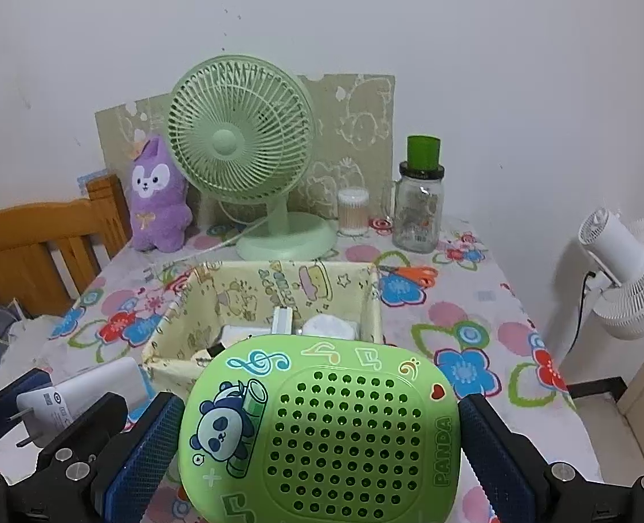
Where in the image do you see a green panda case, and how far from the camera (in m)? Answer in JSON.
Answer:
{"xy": [319, 446], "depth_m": 0.098}

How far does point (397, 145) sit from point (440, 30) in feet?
0.810

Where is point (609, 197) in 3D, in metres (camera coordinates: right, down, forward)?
(0.692, -0.178, 0.637)

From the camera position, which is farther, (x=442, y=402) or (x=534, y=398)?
(x=534, y=398)

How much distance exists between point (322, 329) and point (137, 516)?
11.02 inches

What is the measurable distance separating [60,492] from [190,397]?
2.28 inches

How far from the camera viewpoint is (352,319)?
1.283ft

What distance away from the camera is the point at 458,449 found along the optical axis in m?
0.095

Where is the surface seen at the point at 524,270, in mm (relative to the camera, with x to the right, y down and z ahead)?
(489, 11, 756)

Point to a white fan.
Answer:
[639, 274]

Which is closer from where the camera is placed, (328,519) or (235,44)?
(328,519)

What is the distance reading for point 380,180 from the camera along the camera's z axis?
0.669 metres

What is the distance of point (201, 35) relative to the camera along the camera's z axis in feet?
1.723

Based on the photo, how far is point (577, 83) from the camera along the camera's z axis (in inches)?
20.49

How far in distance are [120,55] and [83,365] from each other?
0.577 meters

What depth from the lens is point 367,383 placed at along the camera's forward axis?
110mm

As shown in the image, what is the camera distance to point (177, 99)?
418 millimetres

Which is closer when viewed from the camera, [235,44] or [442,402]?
[442,402]

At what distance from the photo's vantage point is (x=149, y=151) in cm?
59.9
